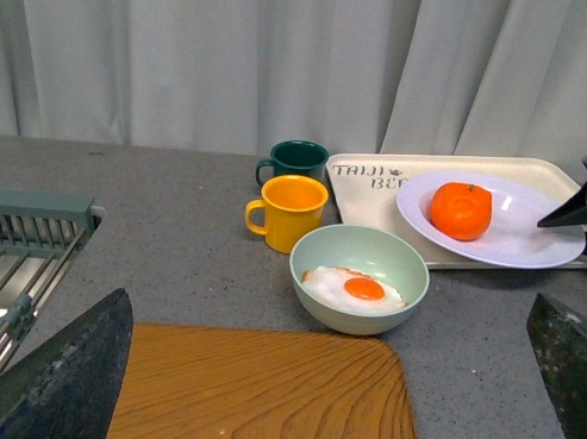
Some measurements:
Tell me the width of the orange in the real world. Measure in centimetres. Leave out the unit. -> 7
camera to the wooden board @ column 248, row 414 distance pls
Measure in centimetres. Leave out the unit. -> 37
